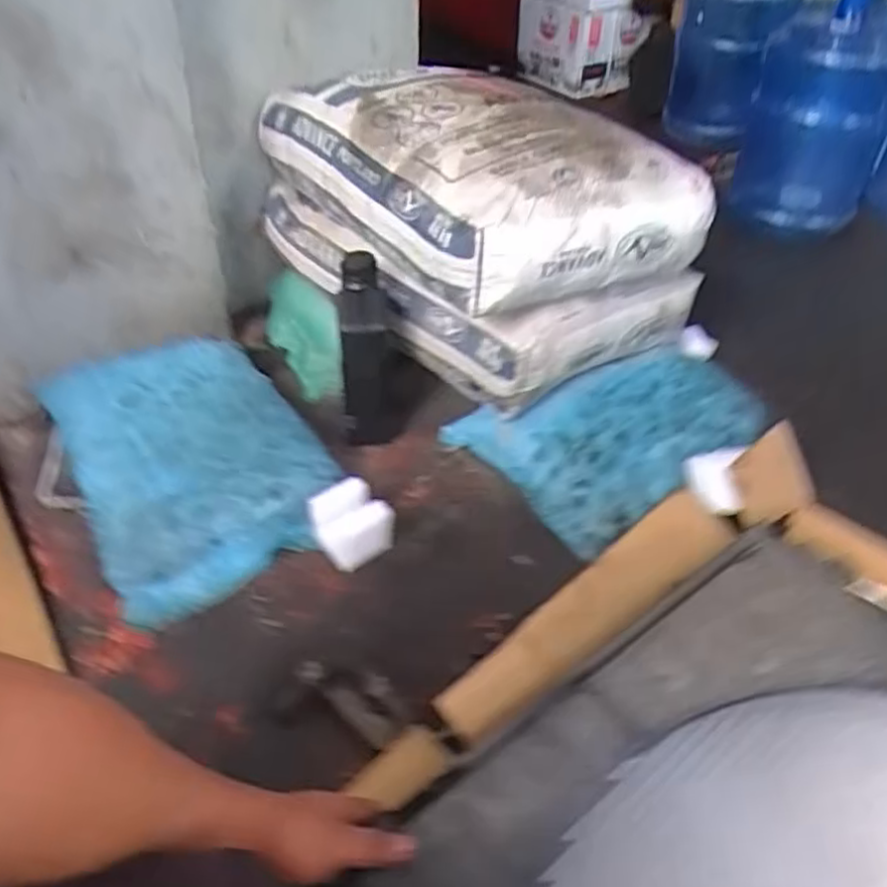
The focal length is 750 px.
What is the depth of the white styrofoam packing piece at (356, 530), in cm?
84.4
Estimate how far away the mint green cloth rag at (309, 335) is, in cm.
112.5
